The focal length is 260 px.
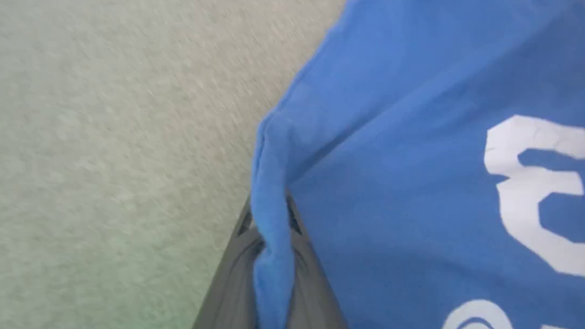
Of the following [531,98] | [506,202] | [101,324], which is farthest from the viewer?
[531,98]

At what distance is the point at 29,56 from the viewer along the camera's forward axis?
4.97 inches

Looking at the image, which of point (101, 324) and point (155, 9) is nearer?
point (101, 324)

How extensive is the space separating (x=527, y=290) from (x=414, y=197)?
57 millimetres

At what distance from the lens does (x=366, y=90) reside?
0.132 meters

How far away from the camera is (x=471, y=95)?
0.133 metres

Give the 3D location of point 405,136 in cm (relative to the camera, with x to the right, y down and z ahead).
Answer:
(5.1, -1.3, 12.3)

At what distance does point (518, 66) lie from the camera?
0.142 m

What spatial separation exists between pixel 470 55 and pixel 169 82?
0.159 m

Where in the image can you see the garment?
(267, 238)

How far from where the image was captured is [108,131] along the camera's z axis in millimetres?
116

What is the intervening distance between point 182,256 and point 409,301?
0.087 meters

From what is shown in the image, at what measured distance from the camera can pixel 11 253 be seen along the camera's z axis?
9.4 centimetres

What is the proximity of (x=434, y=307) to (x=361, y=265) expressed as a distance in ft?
0.102

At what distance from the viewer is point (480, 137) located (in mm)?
128

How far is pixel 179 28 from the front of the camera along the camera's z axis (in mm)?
145

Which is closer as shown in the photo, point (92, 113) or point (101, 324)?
point (101, 324)

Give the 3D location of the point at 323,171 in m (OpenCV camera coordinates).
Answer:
(0.013, 0.003, 0.113)
